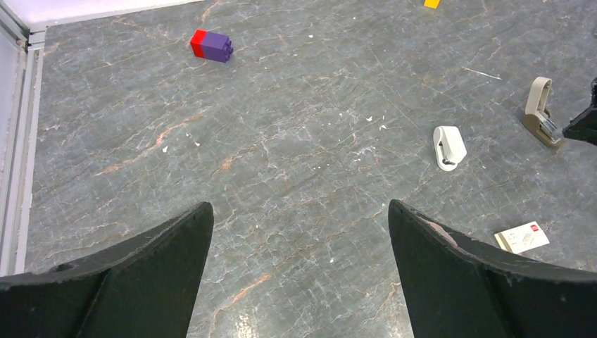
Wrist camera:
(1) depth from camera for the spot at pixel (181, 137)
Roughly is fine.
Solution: 46 cm.
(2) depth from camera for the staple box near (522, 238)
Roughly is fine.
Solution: 39 cm.
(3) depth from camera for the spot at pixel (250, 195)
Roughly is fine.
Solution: 42 cm.
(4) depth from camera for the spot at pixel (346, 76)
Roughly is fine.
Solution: 52 cm.
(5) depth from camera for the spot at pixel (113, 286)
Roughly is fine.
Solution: 7 cm.
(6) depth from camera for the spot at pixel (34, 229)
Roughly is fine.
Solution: 39 cm.
